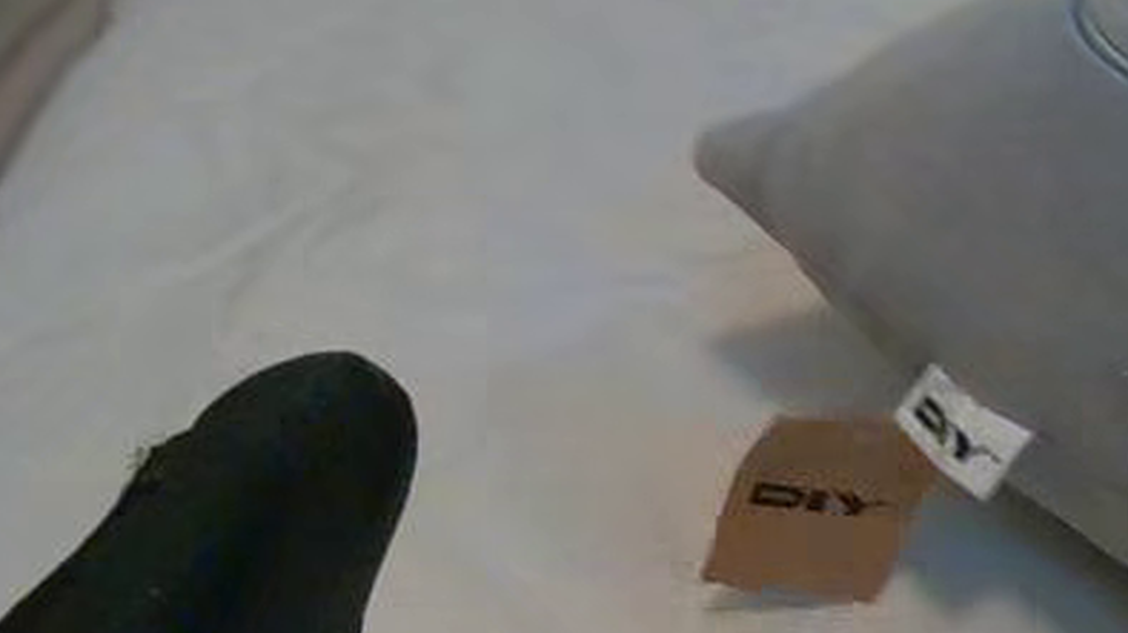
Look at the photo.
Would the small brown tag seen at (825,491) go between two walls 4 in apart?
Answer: Yes.
